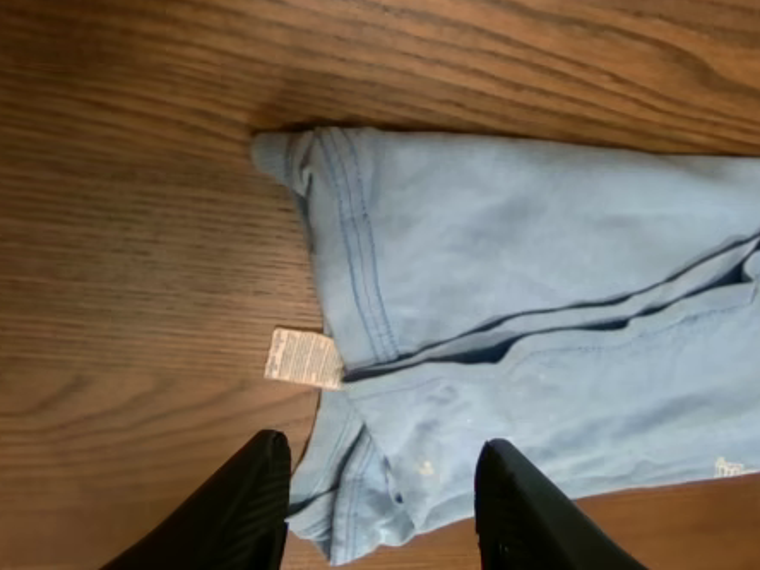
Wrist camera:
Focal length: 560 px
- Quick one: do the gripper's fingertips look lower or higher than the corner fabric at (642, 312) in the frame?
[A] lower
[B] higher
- [A] lower
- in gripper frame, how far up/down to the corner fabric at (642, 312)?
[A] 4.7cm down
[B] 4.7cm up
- [A] 4.7cm down
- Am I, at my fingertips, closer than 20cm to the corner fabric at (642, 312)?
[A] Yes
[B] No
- [A] Yes
